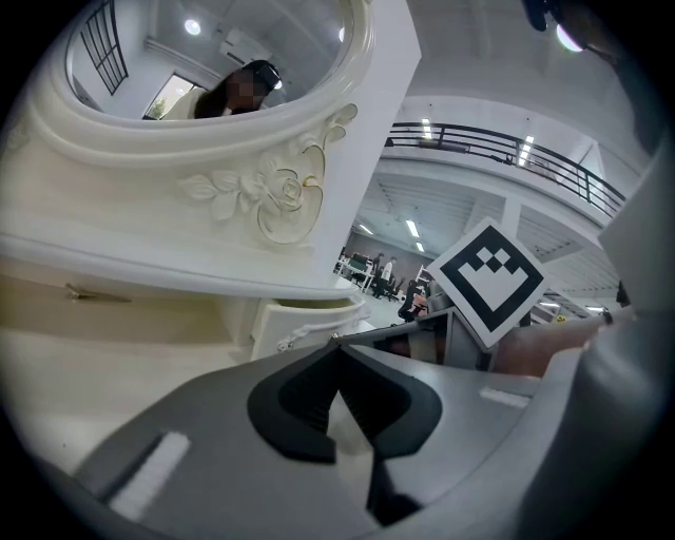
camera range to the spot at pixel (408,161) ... 6.8 feet.
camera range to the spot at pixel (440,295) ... 0.4 feet.
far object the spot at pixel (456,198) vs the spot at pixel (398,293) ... The spot at pixel (398,293).
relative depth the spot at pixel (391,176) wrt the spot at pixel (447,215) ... -1.5 feet.
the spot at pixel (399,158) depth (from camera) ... 7.1 feet.
